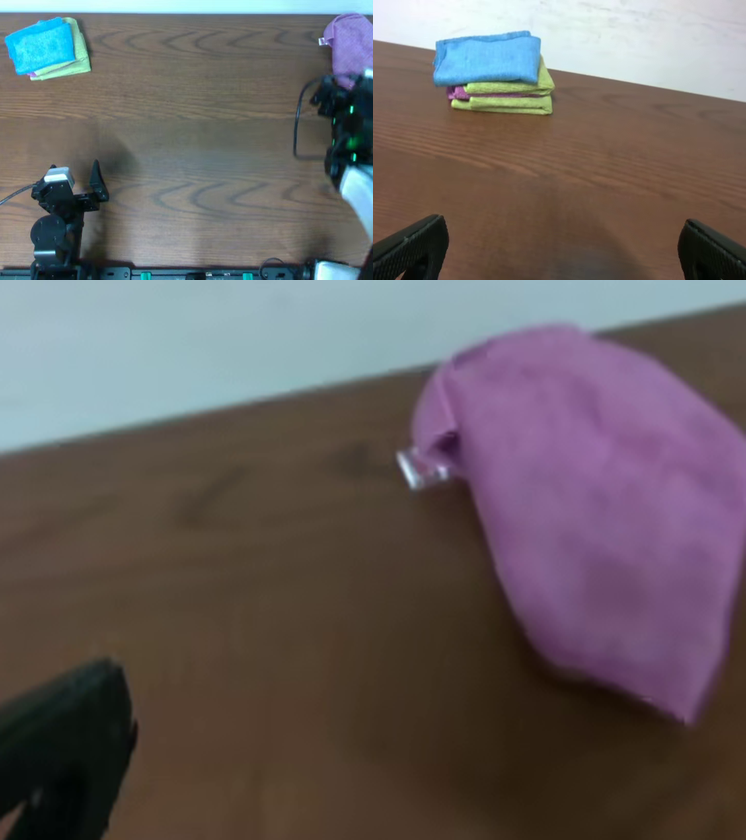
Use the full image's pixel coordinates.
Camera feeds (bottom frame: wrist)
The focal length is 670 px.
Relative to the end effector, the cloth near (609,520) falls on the right.
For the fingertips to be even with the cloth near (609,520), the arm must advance 0.230 m.
